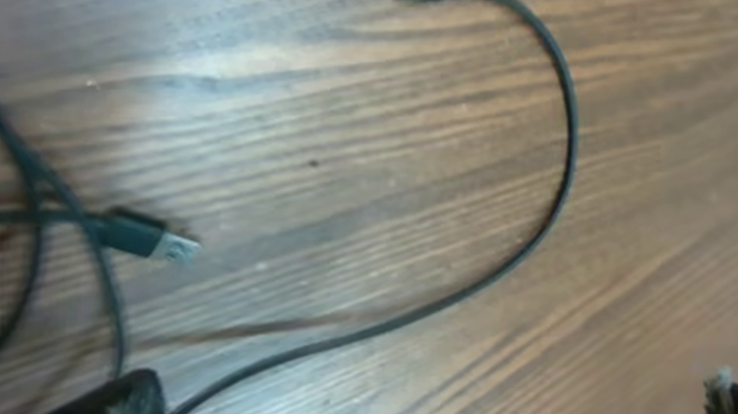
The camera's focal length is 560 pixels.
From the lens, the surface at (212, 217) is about 22 centimetres away.
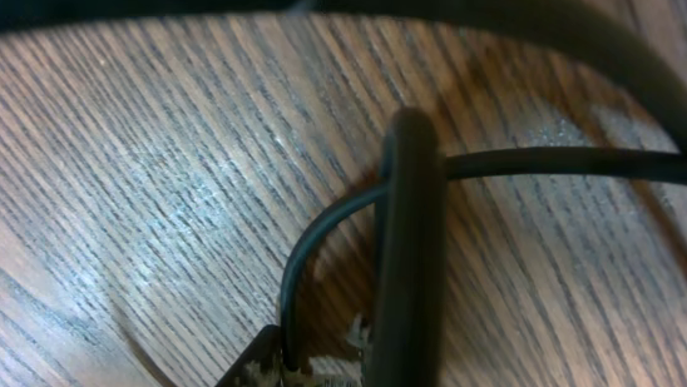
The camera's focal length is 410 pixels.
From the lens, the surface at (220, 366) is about 10 centimetres away.
